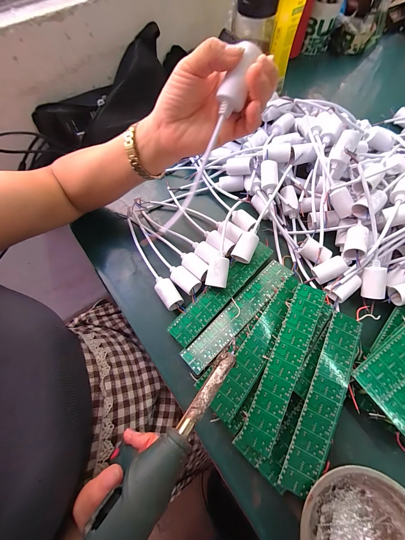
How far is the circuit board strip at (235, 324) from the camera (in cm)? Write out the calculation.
Edges: (282, 265), (188, 365)
Real size ~ 20.0 cm
Size in the image = sqrt((282 - 188)**2 + (365 - 265)**2) = 137 px
Focal length ~ 230 px
Distance from the camera = focal length * real size / size in the image = 230 * 20.0 / 137 = 33.6 cm
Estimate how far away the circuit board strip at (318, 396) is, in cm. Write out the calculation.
Edges: (351, 318), (294, 493)
Real size ~ 21.6 cm
Size in the image = sqrt((351 - 294)**2 + (493 - 318)**2) = 184 px
Distance from the camera = focal length * real size / size in the image = 230 * 21.6 / 184 = 27.0 cm
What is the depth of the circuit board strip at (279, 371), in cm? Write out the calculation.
Edges: (317, 289), (251, 449)
Real size ~ 21.5 cm
Size in the image = sqrt((317 - 251)**2 + (449 - 289)**2) = 173 px
Distance from the camera = focal length * real size / size in the image = 230 * 21.5 / 173 = 28.6 cm
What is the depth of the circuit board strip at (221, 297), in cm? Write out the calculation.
Edges: (265, 245), (175, 340)
Real size ~ 19.7 cm
Size in the image = sqrt((265 - 175)**2 + (340 - 245)**2) = 131 px
Distance from the camera = focal length * real size / size in the image = 230 * 19.7 / 131 = 34.6 cm
